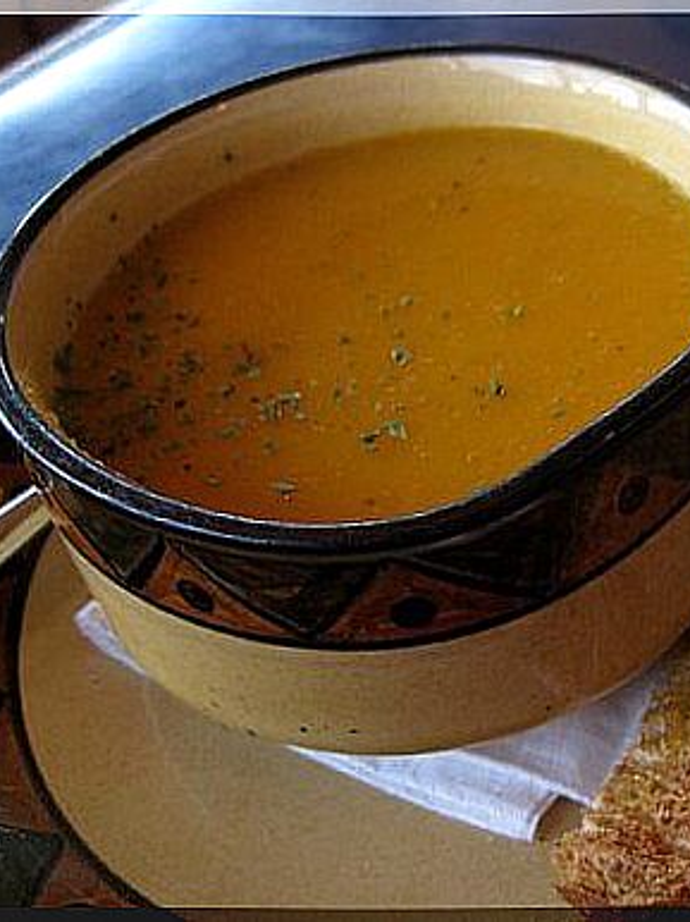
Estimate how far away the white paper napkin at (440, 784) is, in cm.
21.1
